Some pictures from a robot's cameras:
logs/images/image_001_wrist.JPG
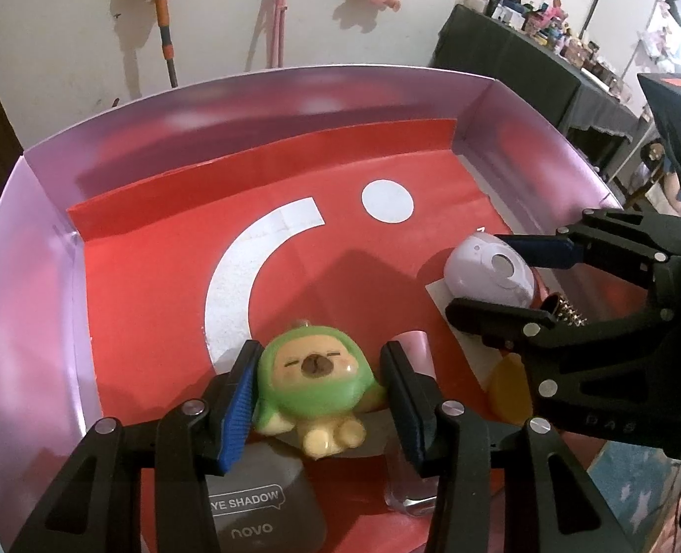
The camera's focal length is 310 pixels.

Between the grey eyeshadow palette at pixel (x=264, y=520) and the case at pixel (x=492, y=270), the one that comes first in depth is the grey eyeshadow palette.
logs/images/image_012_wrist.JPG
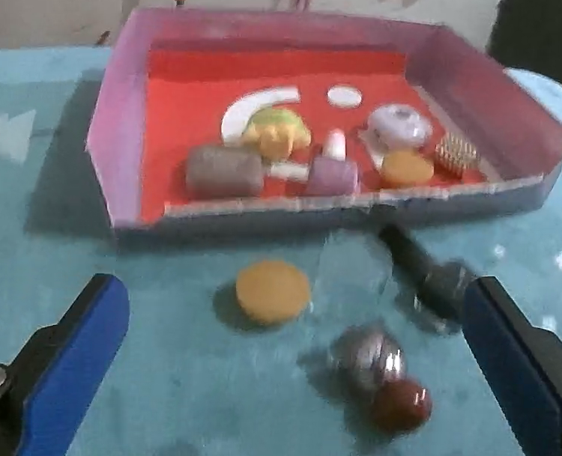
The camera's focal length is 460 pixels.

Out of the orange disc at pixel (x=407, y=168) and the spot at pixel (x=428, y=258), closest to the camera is the spot at pixel (x=428, y=258).
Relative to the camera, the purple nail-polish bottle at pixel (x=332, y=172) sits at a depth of 29.4cm.
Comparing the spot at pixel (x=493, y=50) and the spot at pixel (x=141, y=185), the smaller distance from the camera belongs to the spot at pixel (x=141, y=185).
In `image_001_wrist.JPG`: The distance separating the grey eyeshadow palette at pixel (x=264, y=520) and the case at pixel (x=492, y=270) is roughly 14.2cm.
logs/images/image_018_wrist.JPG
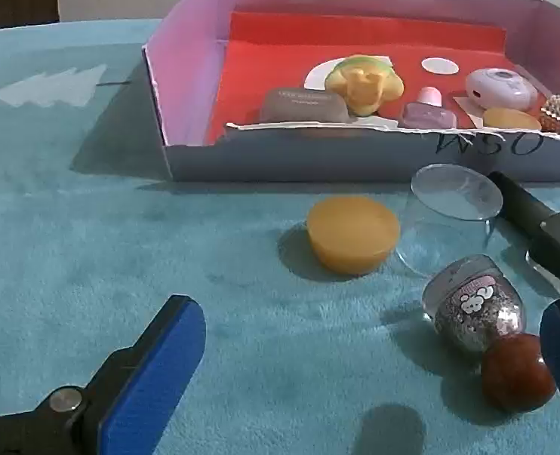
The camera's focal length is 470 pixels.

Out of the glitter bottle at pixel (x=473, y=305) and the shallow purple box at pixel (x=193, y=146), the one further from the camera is the shallow purple box.
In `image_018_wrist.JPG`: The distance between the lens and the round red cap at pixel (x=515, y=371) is 12.4cm.
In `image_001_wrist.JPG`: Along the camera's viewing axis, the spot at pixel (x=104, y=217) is 12.5cm out.
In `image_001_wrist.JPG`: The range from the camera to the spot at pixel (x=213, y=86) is 11.5cm.
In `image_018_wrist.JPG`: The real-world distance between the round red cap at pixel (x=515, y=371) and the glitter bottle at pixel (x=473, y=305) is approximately 2.6cm.
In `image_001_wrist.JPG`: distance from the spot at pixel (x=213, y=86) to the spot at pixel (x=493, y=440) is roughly 17.2cm
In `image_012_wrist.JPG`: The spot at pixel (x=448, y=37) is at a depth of 41.8cm.
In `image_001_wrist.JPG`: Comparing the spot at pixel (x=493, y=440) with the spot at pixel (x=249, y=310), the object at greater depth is the spot at pixel (x=249, y=310).
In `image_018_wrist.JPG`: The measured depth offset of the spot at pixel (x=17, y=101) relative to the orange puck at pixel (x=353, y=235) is 12.1cm.
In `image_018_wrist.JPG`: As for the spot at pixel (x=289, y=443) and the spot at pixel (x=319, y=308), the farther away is the spot at pixel (x=319, y=308).
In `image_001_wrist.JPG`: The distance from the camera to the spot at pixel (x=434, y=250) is 16.8cm.
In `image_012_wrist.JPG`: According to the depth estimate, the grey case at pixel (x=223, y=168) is 28.5cm from the camera.
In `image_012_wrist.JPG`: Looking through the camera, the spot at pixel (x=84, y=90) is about 37.9cm away.
